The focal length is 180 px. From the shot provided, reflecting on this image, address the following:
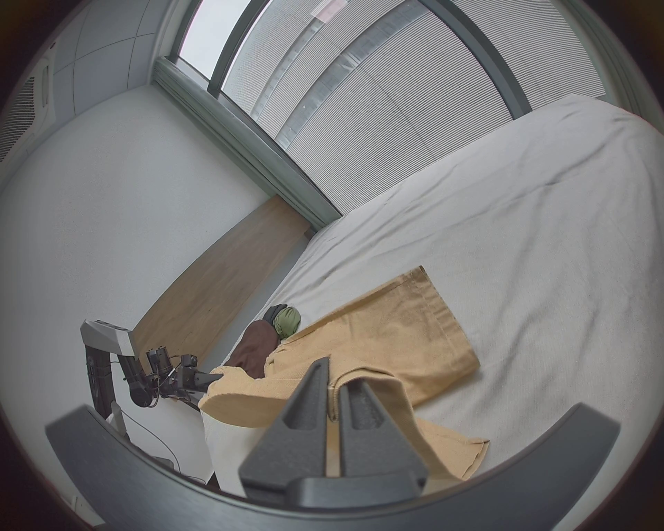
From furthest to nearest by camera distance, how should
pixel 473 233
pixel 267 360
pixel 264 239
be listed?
pixel 264 239, pixel 267 360, pixel 473 233

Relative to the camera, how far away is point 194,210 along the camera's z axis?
1010 millimetres

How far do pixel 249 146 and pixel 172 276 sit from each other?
1.053m

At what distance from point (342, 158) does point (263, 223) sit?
717mm

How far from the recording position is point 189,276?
2.792 ft

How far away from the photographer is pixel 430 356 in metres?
0.203

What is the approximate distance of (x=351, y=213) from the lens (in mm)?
1197

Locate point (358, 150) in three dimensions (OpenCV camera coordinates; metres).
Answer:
(0.164, -0.711, 0.975)

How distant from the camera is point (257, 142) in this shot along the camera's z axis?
110.3cm

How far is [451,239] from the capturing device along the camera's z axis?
0.341m

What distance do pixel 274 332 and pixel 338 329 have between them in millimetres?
291

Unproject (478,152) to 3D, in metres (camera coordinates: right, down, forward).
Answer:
(0.574, -0.442, 0.501)

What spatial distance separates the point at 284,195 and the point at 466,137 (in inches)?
50.71

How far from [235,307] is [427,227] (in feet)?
3.369

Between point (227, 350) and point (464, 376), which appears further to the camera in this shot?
point (227, 350)

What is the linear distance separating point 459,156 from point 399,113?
1.287ft

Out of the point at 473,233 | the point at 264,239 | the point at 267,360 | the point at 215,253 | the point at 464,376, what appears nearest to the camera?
the point at 464,376

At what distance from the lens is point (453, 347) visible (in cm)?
19.0

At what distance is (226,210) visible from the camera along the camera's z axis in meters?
1.162

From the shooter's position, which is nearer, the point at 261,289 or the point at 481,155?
the point at 481,155

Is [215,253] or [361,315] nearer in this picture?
[361,315]

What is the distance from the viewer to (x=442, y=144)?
0.733m

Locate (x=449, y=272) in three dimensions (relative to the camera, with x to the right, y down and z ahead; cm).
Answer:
(21.4, 1.2, 29.0)
